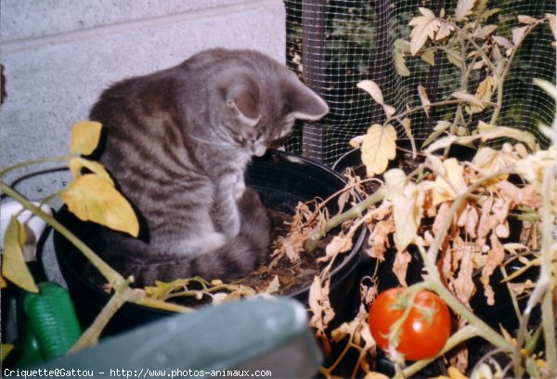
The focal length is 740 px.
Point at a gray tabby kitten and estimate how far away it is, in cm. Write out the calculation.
Location: (196, 162)
Opposite edges: (149, 282), (239, 50)
Span in pixels = √((239 - 149)² + (282 - 50)²) = 249 px
Actual span ≈ 27.9 cm
Depth = focal length · actual span / span in pixels = 740 · 27.9 / 249 = 82.9 cm
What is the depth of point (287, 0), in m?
0.936
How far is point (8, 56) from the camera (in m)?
0.778
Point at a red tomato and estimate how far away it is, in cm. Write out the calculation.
Location: (415, 326)
Opposite edges: (369, 309), (448, 335)
Span in pixels = √((448 - 369)² + (335 - 309)²) = 83 px
Actual span ≈ 6.6 cm
Depth = focal length · actual span / span in pixels = 740 · 6.6 / 83 = 58.8 cm
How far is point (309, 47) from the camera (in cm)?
92.3
